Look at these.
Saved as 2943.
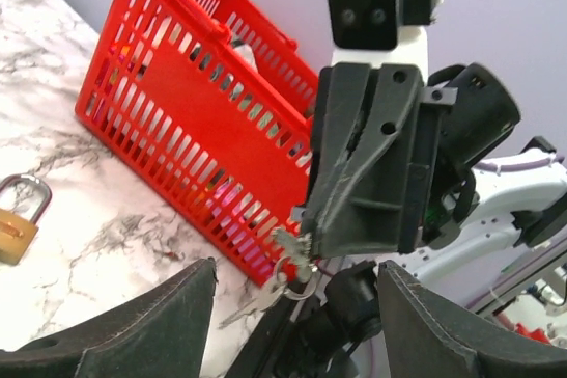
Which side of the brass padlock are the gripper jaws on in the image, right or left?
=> Right
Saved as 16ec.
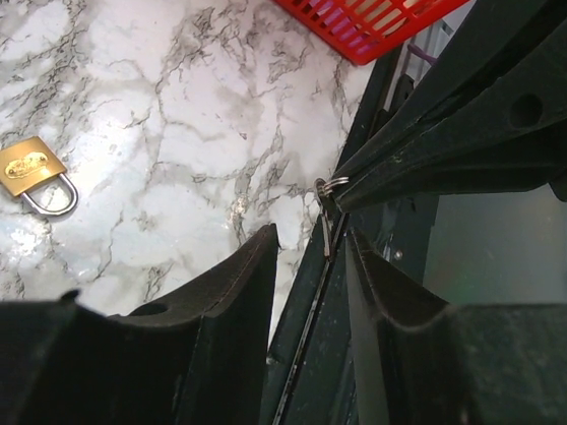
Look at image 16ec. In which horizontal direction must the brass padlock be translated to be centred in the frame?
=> Right
